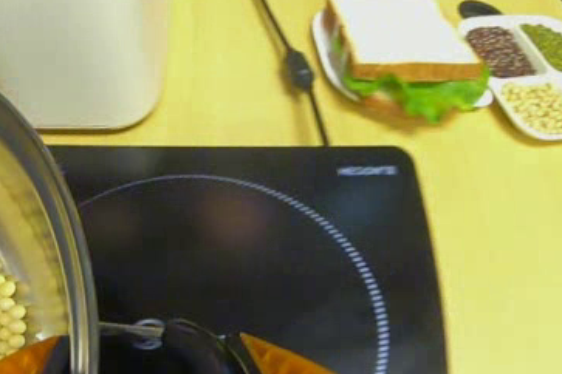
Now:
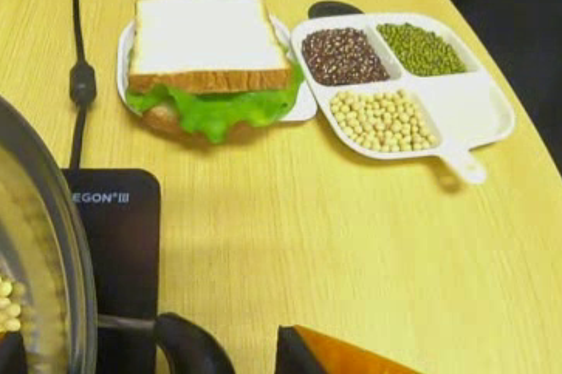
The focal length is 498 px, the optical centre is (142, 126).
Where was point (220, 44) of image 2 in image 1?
[418, 38]
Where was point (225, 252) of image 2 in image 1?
[446, 216]
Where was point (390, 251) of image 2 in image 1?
[556, 213]
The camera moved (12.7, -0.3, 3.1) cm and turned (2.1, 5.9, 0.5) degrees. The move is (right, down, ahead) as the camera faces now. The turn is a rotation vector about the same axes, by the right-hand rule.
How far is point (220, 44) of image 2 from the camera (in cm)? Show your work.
Same point in image 1: (418, 38)
Lens distortion: too large to triangulate
Depth ≈ 32.3 cm
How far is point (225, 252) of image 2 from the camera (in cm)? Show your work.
Same point in image 1: (446, 216)
Lens distortion: too large to triangulate
Depth ≈ 26.7 cm
